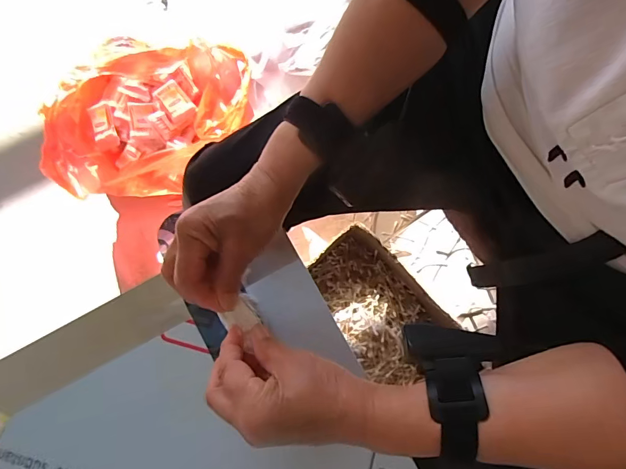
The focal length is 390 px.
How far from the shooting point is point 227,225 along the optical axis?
11.24 inches

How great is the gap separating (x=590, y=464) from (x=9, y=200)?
1112mm

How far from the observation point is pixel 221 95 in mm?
763

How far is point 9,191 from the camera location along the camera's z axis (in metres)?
0.907

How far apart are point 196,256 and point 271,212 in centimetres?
6.4

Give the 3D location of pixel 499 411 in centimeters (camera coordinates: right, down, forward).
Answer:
(11.6, 11.0, 24.1)

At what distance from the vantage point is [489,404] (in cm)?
24.6

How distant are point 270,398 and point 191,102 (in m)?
0.717

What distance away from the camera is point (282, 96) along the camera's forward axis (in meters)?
0.781

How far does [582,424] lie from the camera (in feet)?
0.725

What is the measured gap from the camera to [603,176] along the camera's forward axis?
18.9 centimetres

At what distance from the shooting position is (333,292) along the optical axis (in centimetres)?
78.4

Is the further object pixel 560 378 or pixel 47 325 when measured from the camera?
pixel 47 325

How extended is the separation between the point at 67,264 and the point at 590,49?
947 millimetres

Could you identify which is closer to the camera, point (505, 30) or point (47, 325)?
point (505, 30)

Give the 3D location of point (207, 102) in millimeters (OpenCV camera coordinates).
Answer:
(-209, -262, 772)

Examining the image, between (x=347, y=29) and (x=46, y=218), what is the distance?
87.8 centimetres

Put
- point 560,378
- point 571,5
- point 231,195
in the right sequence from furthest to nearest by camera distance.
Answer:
1. point 231,195
2. point 560,378
3. point 571,5

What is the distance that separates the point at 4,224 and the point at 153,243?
13.57 inches

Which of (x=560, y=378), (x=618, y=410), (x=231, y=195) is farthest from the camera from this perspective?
(x=231, y=195)

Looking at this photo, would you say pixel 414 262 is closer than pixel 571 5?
No

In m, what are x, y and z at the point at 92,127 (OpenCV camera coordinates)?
(-0.472, -0.228, 0.832)

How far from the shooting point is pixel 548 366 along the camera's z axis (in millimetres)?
250
